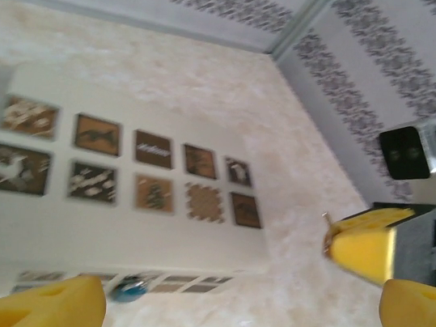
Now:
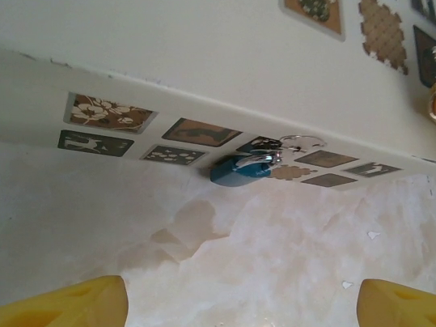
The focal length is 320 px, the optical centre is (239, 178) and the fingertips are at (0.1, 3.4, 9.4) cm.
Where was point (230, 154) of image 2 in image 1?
[118, 283]
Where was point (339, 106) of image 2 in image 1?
[170, 252]
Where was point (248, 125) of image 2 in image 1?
[116, 271]
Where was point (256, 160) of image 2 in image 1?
[132, 286]
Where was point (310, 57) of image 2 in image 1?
[150, 230]
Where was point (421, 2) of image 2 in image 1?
[236, 176]
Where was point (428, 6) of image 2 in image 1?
[245, 175]
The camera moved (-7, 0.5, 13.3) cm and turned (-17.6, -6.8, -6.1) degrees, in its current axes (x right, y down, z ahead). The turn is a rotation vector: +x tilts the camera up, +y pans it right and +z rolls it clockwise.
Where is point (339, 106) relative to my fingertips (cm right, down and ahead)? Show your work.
In image 1: (170, 252)
Lens distortion: small
With the camera's turn undone = (170, 252) rotated by (17.6, 6.8, 6.1) degrees = (208, 147)
Disparity in x = 208 - 339 = -131 px
Pixels from centre = 208 - 239 = -31 px
Depth = (focal length * move right - pixels from centre * move ahead) / disparity = (320 * (-7) - (-31) * 13.3) / (-131) = (-2240 - (-412.3)) / (-131) = -1827.7 / (-131) = 14.0 cm
Right of the camera = (x - centre x) * depth / focal length = (339 - 239) * 14.0 / 320 = 4.4 cm
Down from the camera = (y - centre y) * depth / focal length = (106 - 178) * 14.0 / 320 = -3.1 cm
Offset = (right, down, depth) - fingertips = (4.4, -3.1, 14.0) - (0.1, 3.4, 9.4) = (4.3, -6.5, 4.6) cm
Would the fingertips close on that exact spot? no
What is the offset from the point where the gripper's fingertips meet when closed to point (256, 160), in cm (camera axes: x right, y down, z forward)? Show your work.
In image 1: (132, 286)
Lens distortion: small
With the camera's turn undone = (132, 286) rotated by (17.6, 6.8, 6.1) degrees = (172, 173)
Disparity in x = 172 - 256 = -84 px
Pixels from centre = 172 - 239 = -67 px
Depth = (focal length * move right - pixels from centre * move ahead) / disparity = (320 * (-7) - (-67) * 13.3) / (-84) = (-2240 - (-891.1)) / (-84) = -1348.9 / (-84) = 16.1 cm
Right of the camera = (x - centre x) * depth / focal length = (256 - 239) * 16.1 / 320 = 0.9 cm
Down from the camera = (y - centre y) * depth / focal length = (160 - 178) * 16.1 / 320 = -0.9 cm
Offset = (right, down, depth) - fingertips = (0.9, -0.9, 16.1) - (0.1, 3.4, 9.4) = (0.8, -4.3, 6.7) cm
Would the fingertips close on that exact spot? no
